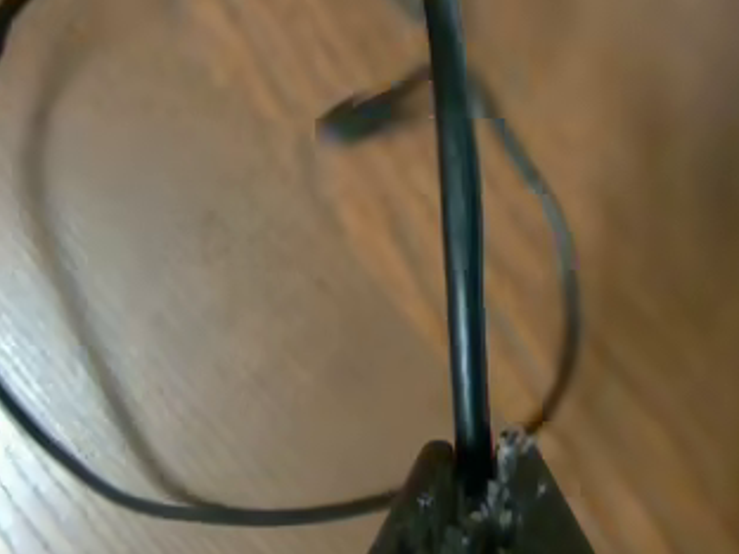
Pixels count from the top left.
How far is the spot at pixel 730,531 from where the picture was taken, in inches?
Approx. 12.3 inches
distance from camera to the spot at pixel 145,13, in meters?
Approx. 0.294 meters
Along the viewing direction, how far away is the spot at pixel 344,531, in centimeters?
Approx. 29.9 centimeters
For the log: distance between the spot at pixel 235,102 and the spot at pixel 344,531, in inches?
Approx. 6.6 inches
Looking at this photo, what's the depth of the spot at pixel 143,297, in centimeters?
Approx. 29.3 centimeters
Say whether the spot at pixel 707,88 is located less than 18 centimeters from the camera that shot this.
No
